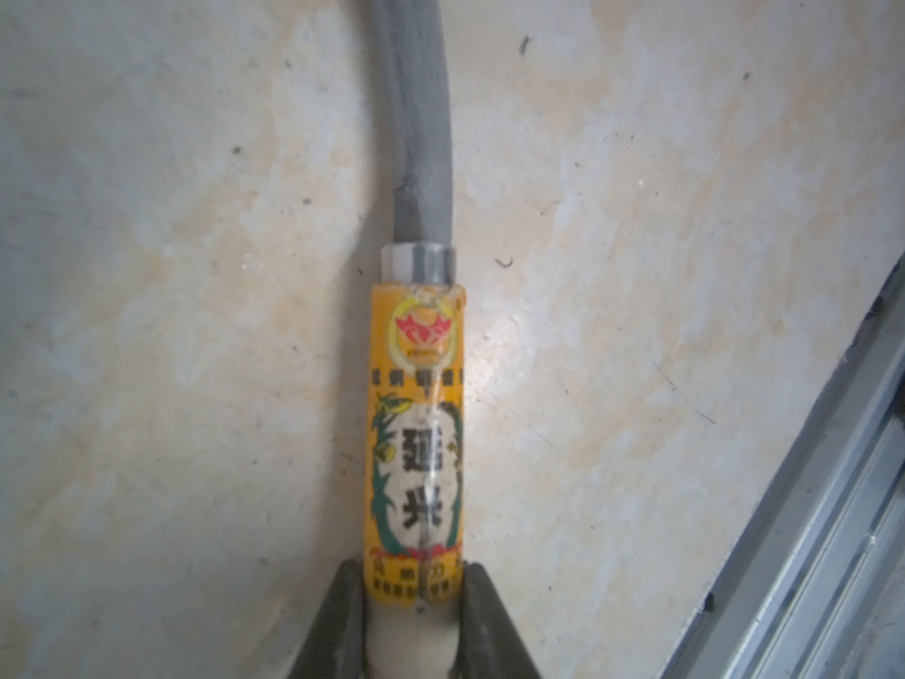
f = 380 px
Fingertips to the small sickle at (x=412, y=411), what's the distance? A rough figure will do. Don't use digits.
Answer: five centimetres
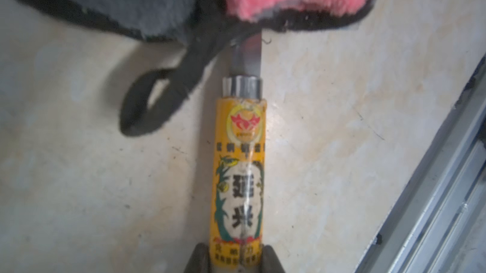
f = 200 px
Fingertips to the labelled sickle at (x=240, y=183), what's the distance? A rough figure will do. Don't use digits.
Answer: four centimetres
